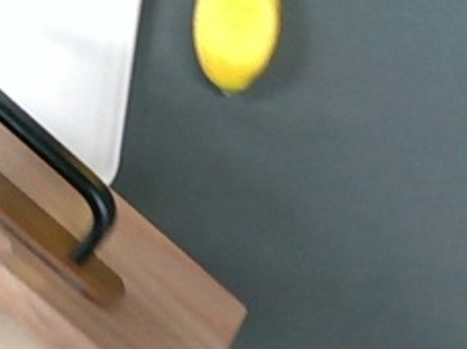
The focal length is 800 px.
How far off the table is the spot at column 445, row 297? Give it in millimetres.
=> 0 mm
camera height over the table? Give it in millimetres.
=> 570 mm
